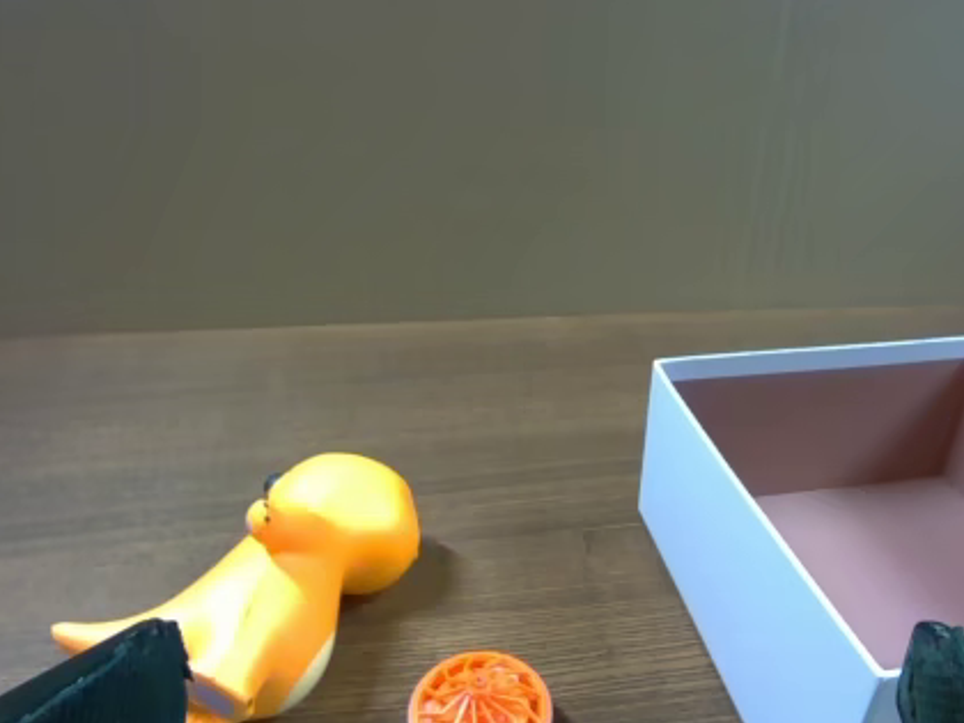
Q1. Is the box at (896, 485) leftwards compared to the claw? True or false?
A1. false

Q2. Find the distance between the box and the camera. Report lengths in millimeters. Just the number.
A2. 430

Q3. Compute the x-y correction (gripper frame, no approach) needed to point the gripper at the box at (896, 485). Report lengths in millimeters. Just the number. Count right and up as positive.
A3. 201, -164

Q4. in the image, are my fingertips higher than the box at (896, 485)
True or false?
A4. false

